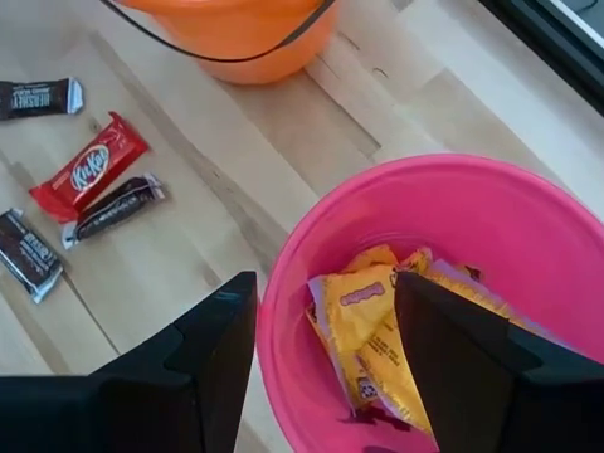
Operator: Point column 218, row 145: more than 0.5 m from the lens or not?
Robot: no
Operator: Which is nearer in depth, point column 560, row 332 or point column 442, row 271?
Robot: point column 560, row 332
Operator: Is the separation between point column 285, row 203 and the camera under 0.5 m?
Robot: yes
